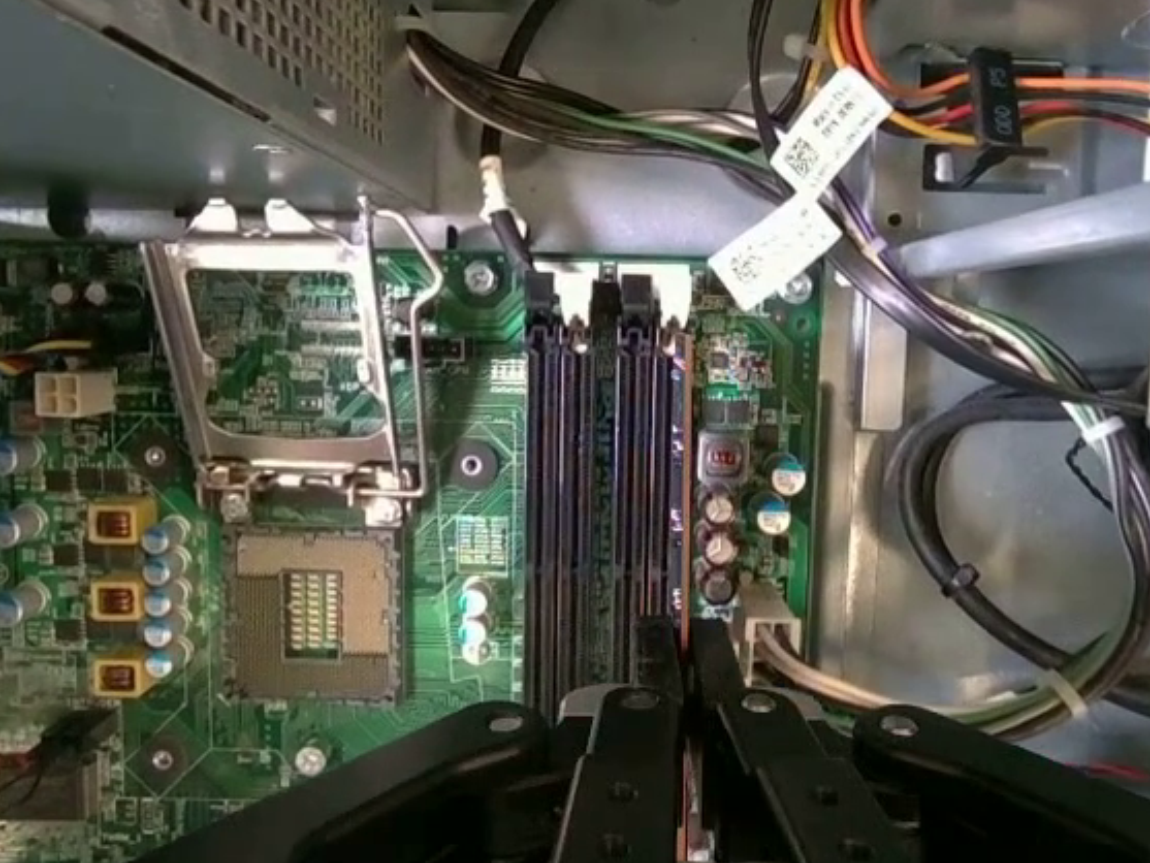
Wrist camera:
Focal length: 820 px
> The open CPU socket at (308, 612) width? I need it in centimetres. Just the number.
3.9
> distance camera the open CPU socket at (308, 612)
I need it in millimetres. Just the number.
193
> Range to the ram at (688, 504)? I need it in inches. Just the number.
7.1
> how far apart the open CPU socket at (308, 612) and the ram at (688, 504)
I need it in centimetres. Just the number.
9.4
